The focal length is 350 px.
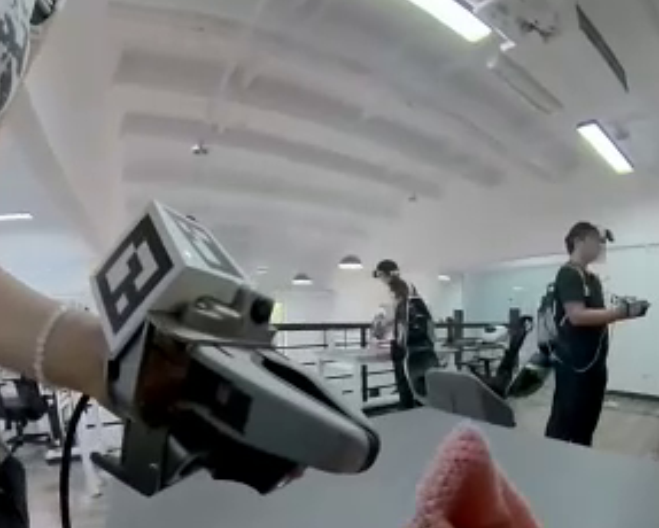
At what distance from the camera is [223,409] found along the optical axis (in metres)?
0.165

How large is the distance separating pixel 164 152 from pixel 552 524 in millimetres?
5280

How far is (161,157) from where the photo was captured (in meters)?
4.686

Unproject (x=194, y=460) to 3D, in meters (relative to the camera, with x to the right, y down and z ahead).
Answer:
(-0.084, 0.106, 0.179)

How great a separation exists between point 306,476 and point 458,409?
3.317ft

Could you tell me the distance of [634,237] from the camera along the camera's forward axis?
3804 mm

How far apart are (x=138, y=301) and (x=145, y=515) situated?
0.425 m

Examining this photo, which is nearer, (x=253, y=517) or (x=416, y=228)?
(x=253, y=517)

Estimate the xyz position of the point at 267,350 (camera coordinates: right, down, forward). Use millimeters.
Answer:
(-42, 55, 227)

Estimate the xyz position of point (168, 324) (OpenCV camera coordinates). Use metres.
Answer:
(-0.083, 0.028, 0.178)

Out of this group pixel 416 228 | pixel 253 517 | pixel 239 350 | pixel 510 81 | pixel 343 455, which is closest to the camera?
pixel 343 455

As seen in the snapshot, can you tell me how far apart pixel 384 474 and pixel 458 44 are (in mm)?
3482

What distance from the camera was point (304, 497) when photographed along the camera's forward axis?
0.450 m

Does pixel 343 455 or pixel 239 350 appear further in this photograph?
pixel 239 350

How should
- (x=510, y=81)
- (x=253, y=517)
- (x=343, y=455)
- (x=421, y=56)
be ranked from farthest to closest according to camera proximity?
(x=421, y=56), (x=510, y=81), (x=253, y=517), (x=343, y=455)

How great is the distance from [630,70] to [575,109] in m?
0.621

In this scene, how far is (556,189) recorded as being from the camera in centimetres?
494.3

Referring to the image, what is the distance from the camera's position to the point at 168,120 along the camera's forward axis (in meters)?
4.143

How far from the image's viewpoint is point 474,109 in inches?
148.78

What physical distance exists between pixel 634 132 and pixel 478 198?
3031mm

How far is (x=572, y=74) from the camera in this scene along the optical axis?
227.6 cm

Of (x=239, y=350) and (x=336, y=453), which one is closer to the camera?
(x=336, y=453)

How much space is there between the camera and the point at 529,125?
385.6 cm
